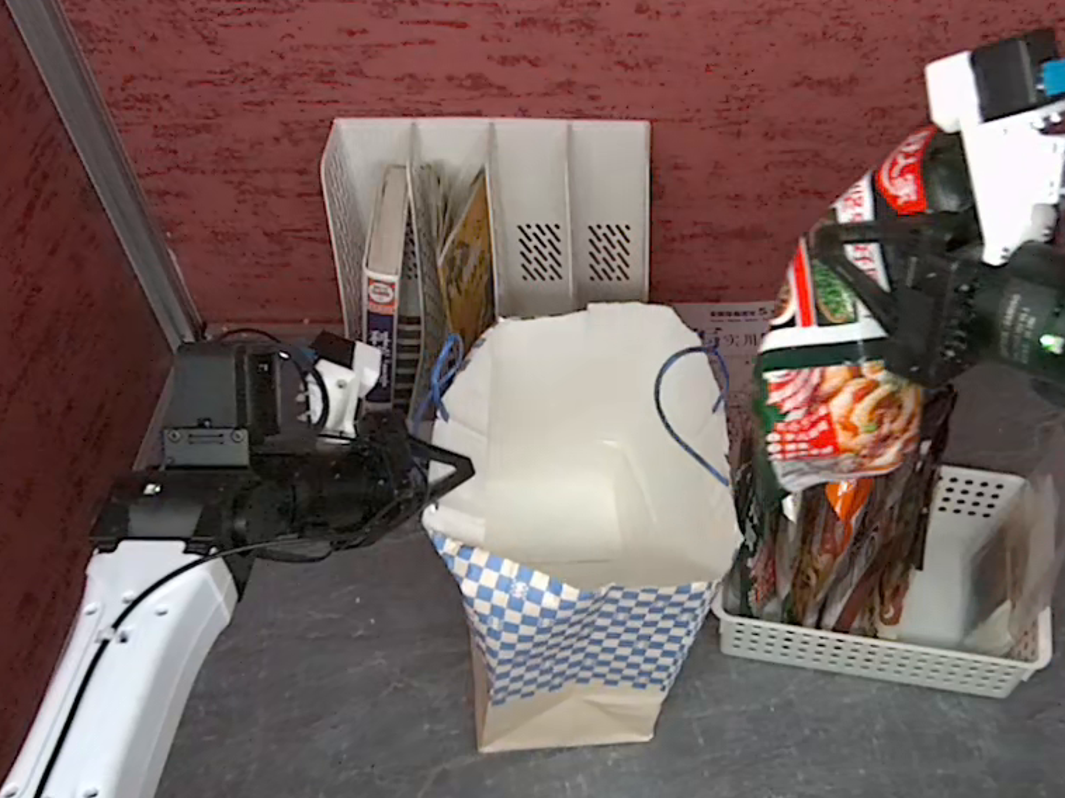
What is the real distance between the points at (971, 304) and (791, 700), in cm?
56.5
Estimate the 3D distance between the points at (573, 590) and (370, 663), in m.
0.36
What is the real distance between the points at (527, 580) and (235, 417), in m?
0.22
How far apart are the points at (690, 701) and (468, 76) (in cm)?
64.5
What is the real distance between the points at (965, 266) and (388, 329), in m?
0.66
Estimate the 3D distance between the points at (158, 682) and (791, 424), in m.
0.35
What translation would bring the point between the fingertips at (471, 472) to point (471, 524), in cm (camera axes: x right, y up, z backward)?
0.3, -3.7, 2.1
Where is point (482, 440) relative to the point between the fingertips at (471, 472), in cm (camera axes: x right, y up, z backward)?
0.3, 2.4, -3.8
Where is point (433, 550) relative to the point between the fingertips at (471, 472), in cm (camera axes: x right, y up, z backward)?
-1.9, -5.2, 5.1
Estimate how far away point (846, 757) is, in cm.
90.5
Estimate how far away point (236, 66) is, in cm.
100.4
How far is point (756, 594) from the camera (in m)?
0.94
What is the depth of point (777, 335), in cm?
52.9
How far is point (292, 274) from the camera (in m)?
1.21
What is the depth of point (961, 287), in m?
0.43
